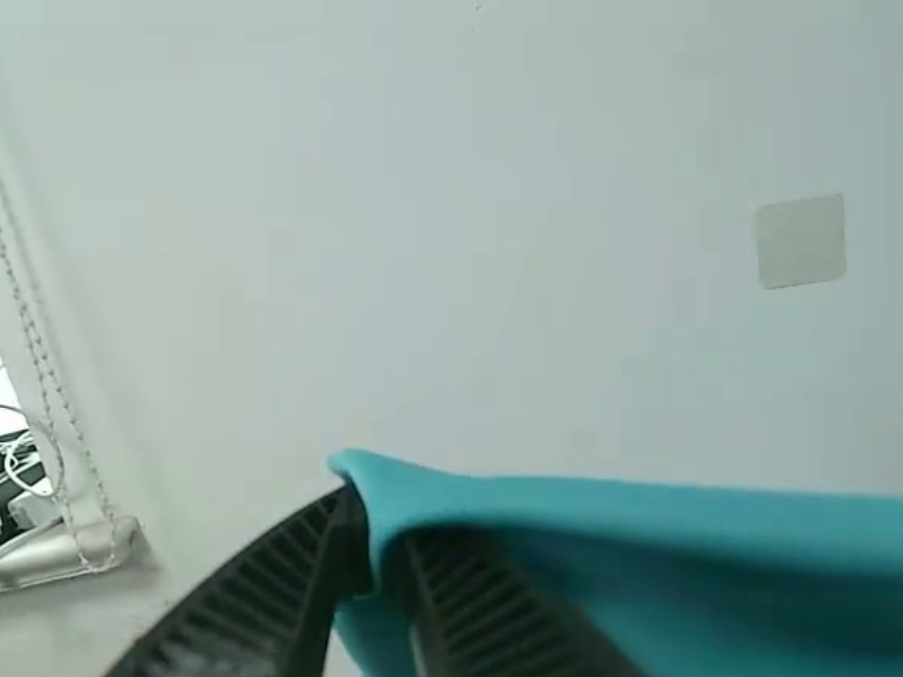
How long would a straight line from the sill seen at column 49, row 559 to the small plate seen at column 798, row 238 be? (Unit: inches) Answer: 25.7 in.
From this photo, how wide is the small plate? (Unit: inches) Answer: 2.4 in.
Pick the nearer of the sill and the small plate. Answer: The small plate.
